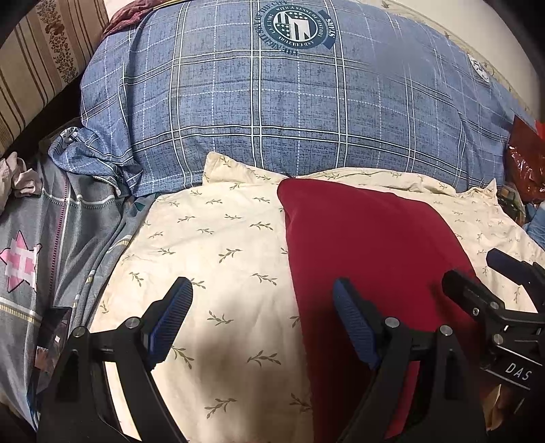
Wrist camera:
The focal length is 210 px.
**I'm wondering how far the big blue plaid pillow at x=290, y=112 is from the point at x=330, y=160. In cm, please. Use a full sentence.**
In the real scene, the point at x=330, y=160 and the big blue plaid pillow at x=290, y=112 are separated by 10.9 cm, point to point.

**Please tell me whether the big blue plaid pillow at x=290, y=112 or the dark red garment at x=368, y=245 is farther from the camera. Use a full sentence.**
Between the big blue plaid pillow at x=290, y=112 and the dark red garment at x=368, y=245, the object deeper in the scene is the big blue plaid pillow.

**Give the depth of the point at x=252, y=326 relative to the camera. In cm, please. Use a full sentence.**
Along the camera's viewing axis, the point at x=252, y=326 is 15.3 cm out.

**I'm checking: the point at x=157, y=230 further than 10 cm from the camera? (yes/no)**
Yes.

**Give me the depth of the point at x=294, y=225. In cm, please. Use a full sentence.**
The camera depth at the point at x=294, y=225 is 17.7 cm.

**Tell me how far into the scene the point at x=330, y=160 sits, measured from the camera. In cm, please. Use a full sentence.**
Looking through the camera, the point at x=330, y=160 is about 34.5 cm away.

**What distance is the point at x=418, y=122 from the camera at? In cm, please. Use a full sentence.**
In this image, the depth of the point at x=418, y=122 is roughly 29.8 cm.

